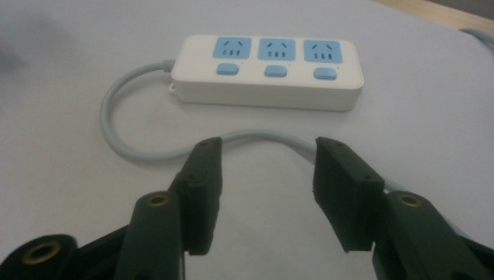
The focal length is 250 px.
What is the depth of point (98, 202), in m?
0.185
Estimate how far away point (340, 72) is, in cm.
21.7
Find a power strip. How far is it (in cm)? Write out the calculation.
Position in the image: (254, 71)
Endpoints: (173, 68), (362, 76)
Size in the image = √((362 − 173)² + (76 − 68)²) = 189 px
Physical size ≈ 16.4 cm
Distance from the camera = focal length × physical size ÷ size in the image = 250 × 16.4 ÷ 189 = 21.7 cm
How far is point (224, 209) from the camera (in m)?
0.179
